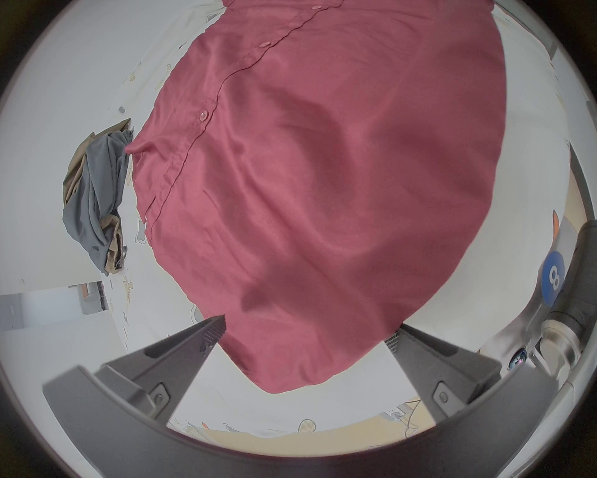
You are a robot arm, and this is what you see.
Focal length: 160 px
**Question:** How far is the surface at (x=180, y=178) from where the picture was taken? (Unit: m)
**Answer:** 0.135 m

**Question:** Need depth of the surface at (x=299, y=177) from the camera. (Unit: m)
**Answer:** 0.088 m

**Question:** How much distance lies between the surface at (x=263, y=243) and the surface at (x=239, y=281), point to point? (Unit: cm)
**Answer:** 3.7 cm

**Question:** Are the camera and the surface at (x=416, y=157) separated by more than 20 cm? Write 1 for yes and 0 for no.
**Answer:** 0

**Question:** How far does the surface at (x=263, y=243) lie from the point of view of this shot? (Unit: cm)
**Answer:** 10.8 cm

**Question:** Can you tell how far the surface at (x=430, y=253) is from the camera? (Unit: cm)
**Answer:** 7.3 cm

